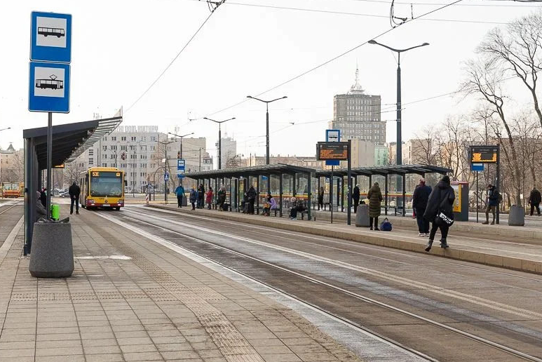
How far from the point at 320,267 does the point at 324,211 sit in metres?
27.8

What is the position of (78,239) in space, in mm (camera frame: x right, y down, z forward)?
(-5314, 1614, 21350)

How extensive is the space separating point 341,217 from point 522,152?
28.3 m

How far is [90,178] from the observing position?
51372mm

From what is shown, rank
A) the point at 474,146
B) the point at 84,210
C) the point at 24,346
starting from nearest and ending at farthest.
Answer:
the point at 24,346
the point at 474,146
the point at 84,210

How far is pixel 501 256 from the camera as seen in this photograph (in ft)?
50.6

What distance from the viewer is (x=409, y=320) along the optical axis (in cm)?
851

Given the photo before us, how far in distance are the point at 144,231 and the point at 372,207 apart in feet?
25.6

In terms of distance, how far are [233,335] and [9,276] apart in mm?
5740

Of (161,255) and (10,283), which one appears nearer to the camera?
(10,283)

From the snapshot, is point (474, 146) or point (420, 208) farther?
point (474, 146)

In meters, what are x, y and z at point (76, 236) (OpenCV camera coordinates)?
(-5.78, 1.64, 23.05)

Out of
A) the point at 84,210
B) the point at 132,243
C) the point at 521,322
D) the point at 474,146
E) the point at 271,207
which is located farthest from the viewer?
the point at 84,210

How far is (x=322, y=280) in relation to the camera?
1233 cm

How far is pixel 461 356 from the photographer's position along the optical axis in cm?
670

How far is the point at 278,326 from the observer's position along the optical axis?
7.66m

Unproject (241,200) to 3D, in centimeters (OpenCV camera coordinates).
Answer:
(-179, 117, 4713)

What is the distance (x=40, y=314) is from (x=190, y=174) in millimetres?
48017

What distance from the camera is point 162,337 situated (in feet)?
22.9

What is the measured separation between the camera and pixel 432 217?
56.7ft

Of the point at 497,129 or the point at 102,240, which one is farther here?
the point at 497,129

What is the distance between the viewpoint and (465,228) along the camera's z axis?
29.8 meters

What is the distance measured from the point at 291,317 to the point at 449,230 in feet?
71.7
